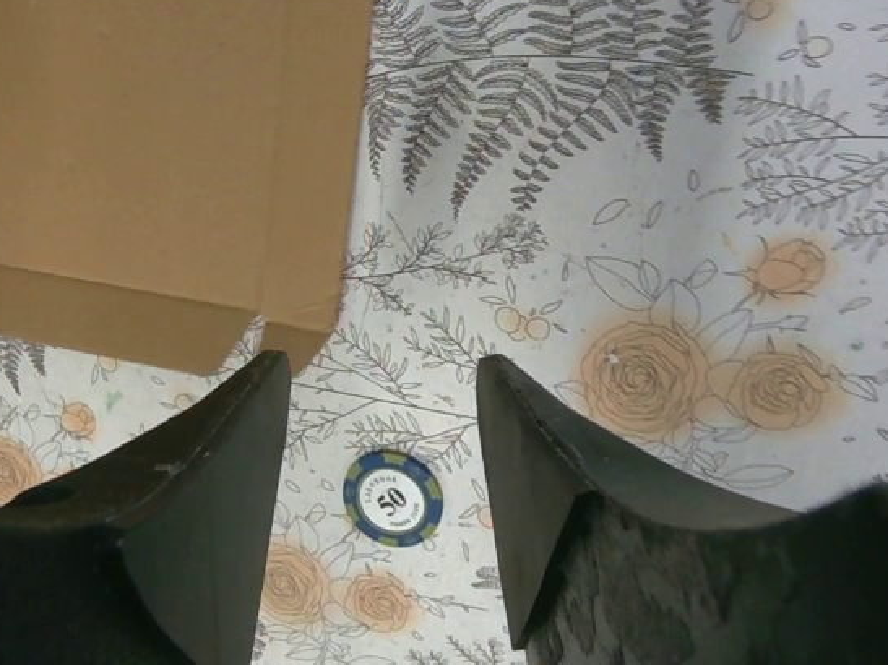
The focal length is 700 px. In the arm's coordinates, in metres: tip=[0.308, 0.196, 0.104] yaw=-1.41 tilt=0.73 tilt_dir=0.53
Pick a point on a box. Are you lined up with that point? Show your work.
Box: at (26, 80)
Going straight down, the gripper lands at: (474, 278)
Gap right in the image ≈ -0.151 m
Gap up in the image ≈ 0.070 m
Image right, in the arm's axes = (cos(yaw), sin(yaw)) = (cos(-1.41), sin(-1.41)) = (0.160, -0.987)
Image up, in the arm's axes = (-sin(yaw), cos(yaw)) = (0.987, 0.160)
Move = gap right × image right + gap up × image up = -0.151 × (0.160, -0.987) + 0.070 × (0.987, 0.160) = (0.045, 0.160) m
Target = tip + move = (0.308, 0.196) + (0.045, 0.160) = (0.353, 0.356) m
Distance to move = √(0.045² + 0.160²) = 0.166 m
Lined up (within 0.02 m)? 0.166 ≥ 0.02, so no
